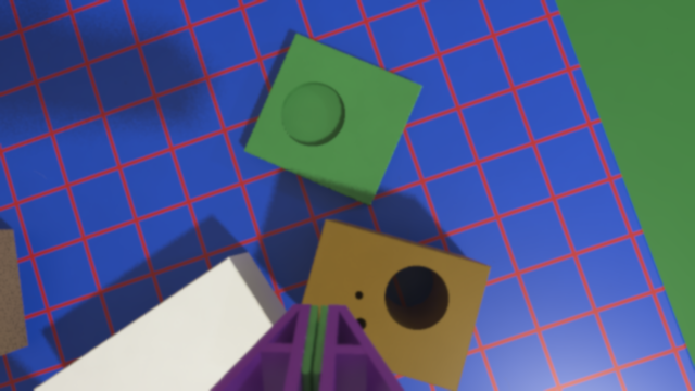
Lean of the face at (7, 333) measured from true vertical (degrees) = 0
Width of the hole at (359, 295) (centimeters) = 0.4
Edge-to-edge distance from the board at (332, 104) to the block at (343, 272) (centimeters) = 1.4
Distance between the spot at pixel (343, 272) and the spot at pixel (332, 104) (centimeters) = 11.9
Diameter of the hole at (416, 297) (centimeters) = 3.3
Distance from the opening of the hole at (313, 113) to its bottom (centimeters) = 0.7
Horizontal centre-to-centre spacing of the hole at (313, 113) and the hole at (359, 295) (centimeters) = 11.0
